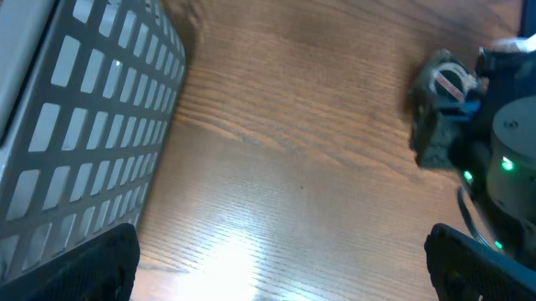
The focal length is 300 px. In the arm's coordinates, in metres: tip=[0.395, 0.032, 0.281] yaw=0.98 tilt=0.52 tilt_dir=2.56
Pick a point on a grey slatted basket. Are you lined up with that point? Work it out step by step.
Grey slatted basket: pixel (70, 167)
Spot straight below the gripper: (278, 177)
Offset right in the picture: about -0.133 m
Offset up in the picture: about 0.018 m
Picture right, in the arm's axes = (cos(yaw), sin(yaw)) = (cos(0.98), sin(0.98)) = (0.557, 0.830)
Picture up, in the arm's axes = (-sin(yaw), cos(yaw)) = (-0.830, 0.557)
Move = offset right * picture right + offset up * picture up = -0.133 * (0.557, 0.830) + 0.018 * (-0.830, 0.557) = (-0.089, -0.100) m
Goal = tip + move = (0.395, 0.032) + (-0.089, -0.100) = (0.306, -0.068) m
Distance to move = sqrt((-0.089)^2 + (-0.100)^2) = 0.134 m
Lined up (within 0.02 m)? 0.134 >= 0.02, so no
